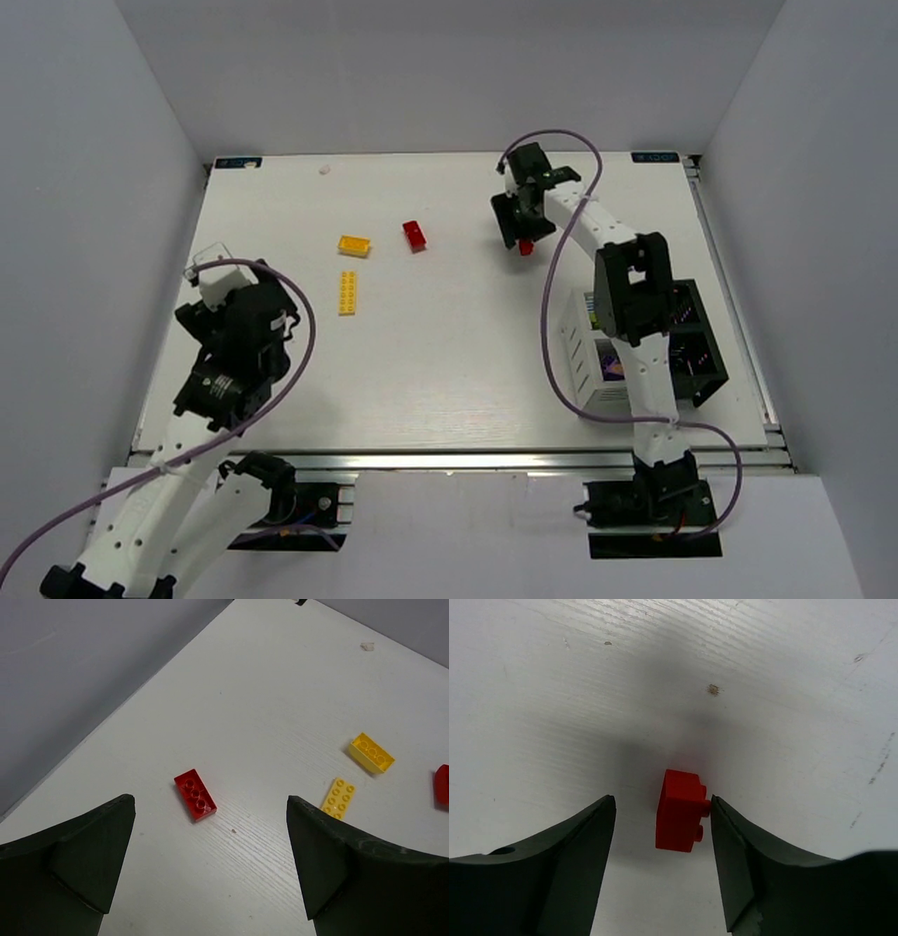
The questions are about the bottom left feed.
20mm wide hole, the yellow brick at (372,752) pass or not no
72mm wide hole, the red brick at (195,795) pass or not yes
Between the yellow brick at (372,752) and the flat yellow plate at (338,798), what's the distance in mm? A rough figure will do. about 96mm
Actual length of the red brick at (195,795), please. [mm] A rough figure will do. about 65mm
What is the depth value of the flat yellow plate at (338,798) in mm? A rough figure will do. about 389mm
From end to end, how long is the yellow brick at (372,752) in mm? A rough figure will do. about 65mm
